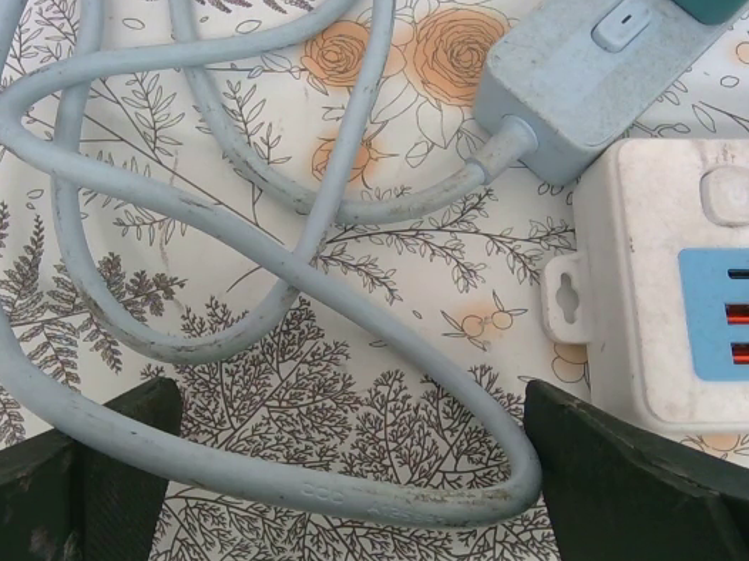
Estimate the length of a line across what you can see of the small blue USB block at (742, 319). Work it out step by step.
Physical span: about 3.4 cm
Endpoints: (742, 249), (742, 380)
Span in pixels = 380 - 249 = 131 px
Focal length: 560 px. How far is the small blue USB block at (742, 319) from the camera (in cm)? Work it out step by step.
Depth = focal length * physical span / span in pixels = 560 * 3.4 / 131 = 14.5 cm
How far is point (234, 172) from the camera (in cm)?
17.9
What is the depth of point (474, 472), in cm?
15.9
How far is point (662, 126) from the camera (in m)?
0.183
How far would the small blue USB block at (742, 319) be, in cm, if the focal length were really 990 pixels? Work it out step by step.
Depth = focal length * physical span / span in pixels = 990 * 3.4 / 131 = 25.7 cm
